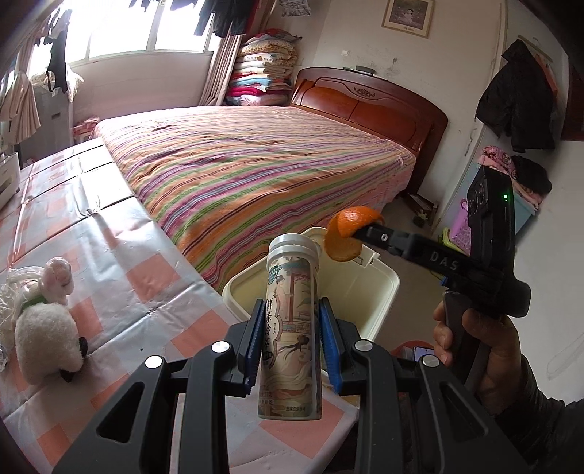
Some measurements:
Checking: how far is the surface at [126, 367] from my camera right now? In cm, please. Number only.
14.2

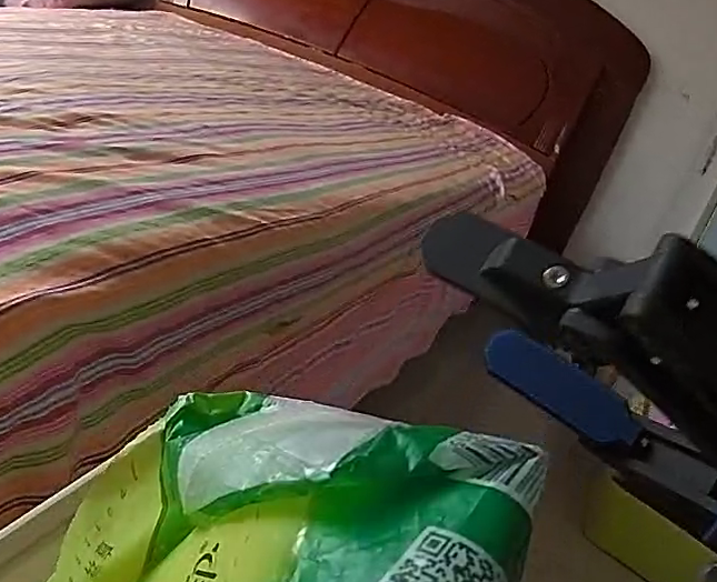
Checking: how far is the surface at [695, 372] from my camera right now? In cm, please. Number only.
11.4

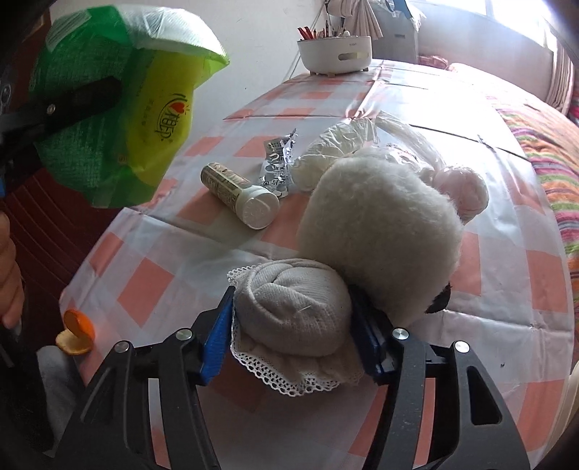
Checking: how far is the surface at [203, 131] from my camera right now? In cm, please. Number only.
58.8

